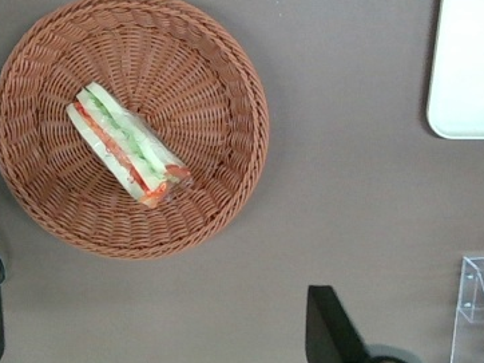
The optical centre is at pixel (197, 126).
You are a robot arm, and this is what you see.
camera frame (x right, y forward, z up): where is the sandwich relative to the fingertip point, in m?
(-0.055, 0.346, 0.034)
